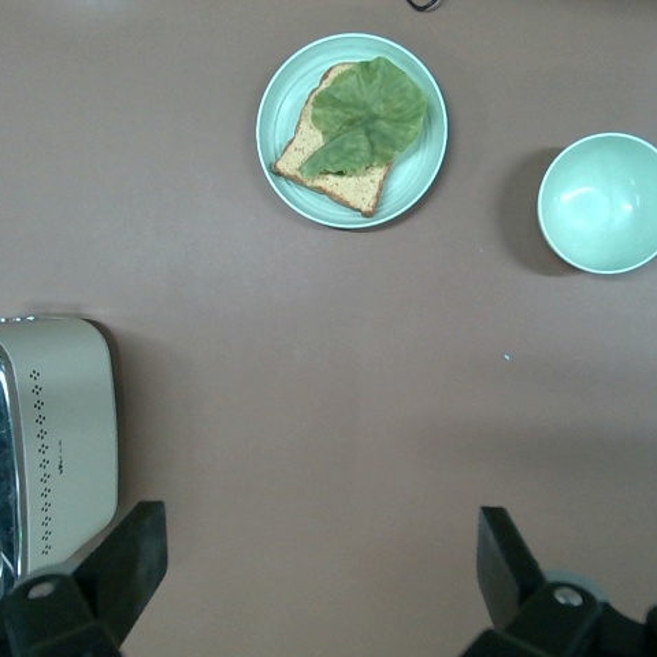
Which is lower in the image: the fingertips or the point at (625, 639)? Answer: The point at (625, 639).
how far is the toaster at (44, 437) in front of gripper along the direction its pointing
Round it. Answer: 30 centimeters.
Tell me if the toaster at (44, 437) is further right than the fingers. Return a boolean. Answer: False
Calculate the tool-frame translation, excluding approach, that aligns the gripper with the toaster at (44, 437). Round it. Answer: Left by 27 centimeters, then down by 6 centimeters.
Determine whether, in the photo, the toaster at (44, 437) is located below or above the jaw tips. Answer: Above.
